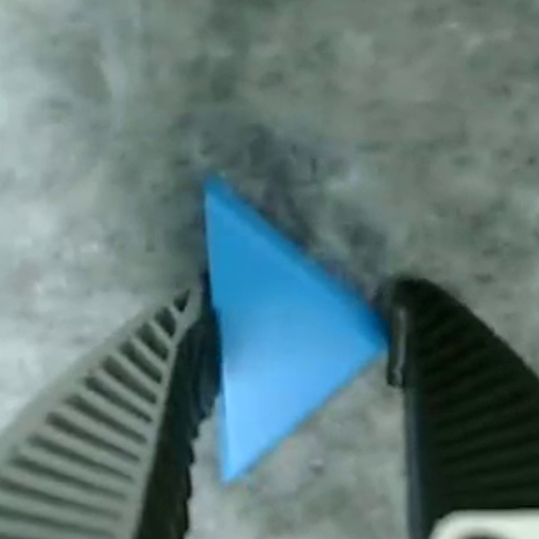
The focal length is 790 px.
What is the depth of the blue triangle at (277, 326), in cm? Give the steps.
Real size ≈ 2.5 cm
Edges: (218, 330), (380, 320)
Apparent size = sqrt((380 - 218)^2 + (330 - 320)^2) = 162 px
Depth = focal length * real size / apparent size = 790 * 2.5 / 162 = 12.2 cm
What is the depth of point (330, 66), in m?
0.108
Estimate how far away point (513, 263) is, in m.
0.124
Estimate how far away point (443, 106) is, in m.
0.112
